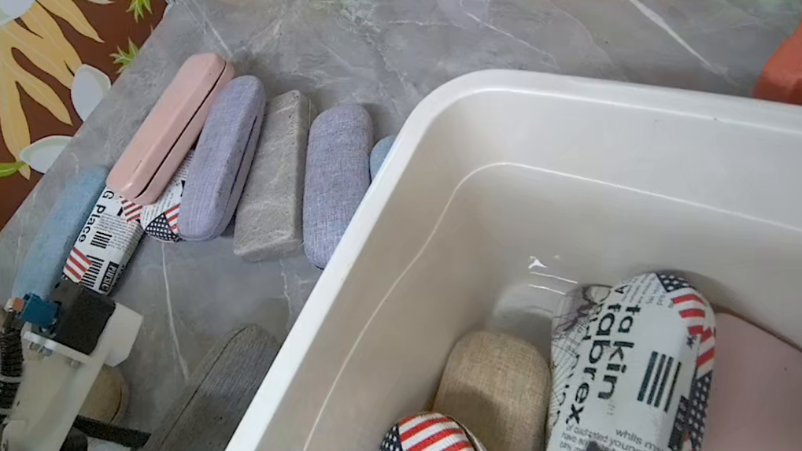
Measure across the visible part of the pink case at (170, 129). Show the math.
True span ~ 15.9 cm
Opposite edges: (126, 197), (219, 56)
Span in pixels = sqrt((219 - 126)**2 + (197 - 56)**2) = 169 px
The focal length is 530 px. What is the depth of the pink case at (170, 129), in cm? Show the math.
Depth = focal length * true span / span in pixels = 530 * 15.9 / 169 = 49.9 cm
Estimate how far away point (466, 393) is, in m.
0.31
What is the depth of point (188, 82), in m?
0.53
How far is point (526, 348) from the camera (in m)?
0.31
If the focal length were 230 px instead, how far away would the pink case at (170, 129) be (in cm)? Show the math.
Depth = focal length * true span / span in pixels = 230 * 15.9 / 169 = 21.6 cm
